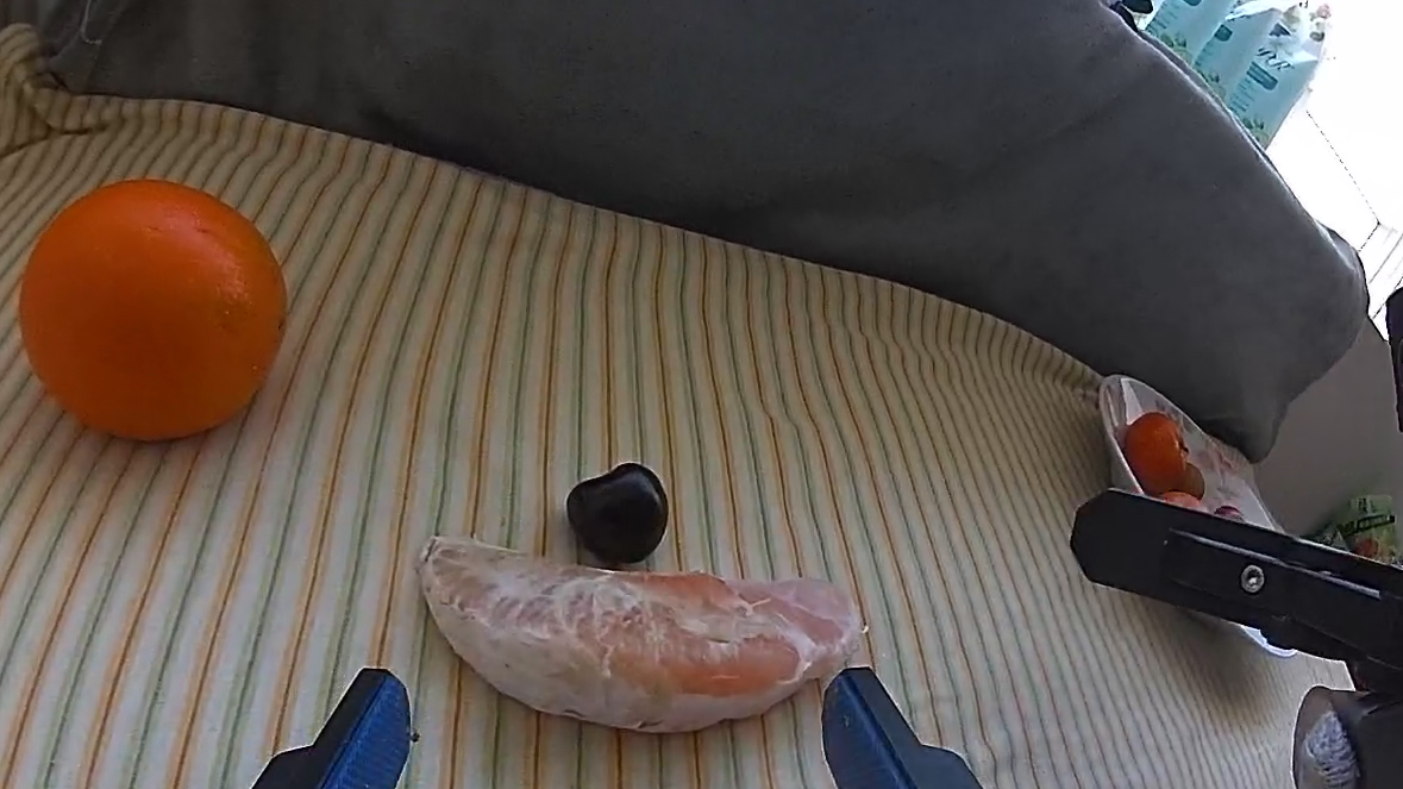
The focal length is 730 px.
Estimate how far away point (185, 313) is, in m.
0.138
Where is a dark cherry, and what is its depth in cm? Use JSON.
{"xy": [617, 511], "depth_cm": 17.5}
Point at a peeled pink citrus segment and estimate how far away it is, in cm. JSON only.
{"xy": [638, 639], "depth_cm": 14.4}
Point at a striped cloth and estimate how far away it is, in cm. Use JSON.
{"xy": [37, 711], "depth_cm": 10.7}
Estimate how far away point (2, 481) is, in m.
0.133
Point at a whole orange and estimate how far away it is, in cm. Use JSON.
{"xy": [152, 308], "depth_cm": 13.3}
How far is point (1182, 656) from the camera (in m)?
0.241
